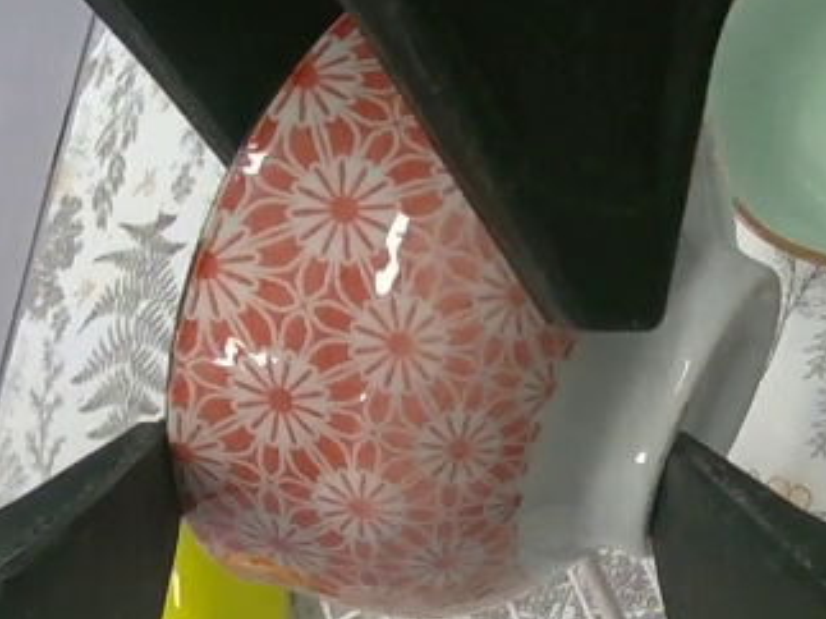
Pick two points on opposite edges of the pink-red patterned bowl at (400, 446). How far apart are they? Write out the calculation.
True span ~ 6.7 cm
Opposite edges: (199, 248), (653, 480)
Span in pixels = sqrt((653 - 199)**2 + (480 - 248)**2) = 510 px
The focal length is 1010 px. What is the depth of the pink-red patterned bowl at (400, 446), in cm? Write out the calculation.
Depth = focal length * true span / span in pixels = 1010 * 6.7 / 510 = 13.3 cm
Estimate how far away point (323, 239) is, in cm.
12.4
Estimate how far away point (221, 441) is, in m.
0.133
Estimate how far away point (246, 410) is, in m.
0.129
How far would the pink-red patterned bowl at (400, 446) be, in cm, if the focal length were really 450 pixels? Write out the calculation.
Depth = focal length * true span / span in pixels = 450 * 6.7 / 510 = 5.9 cm
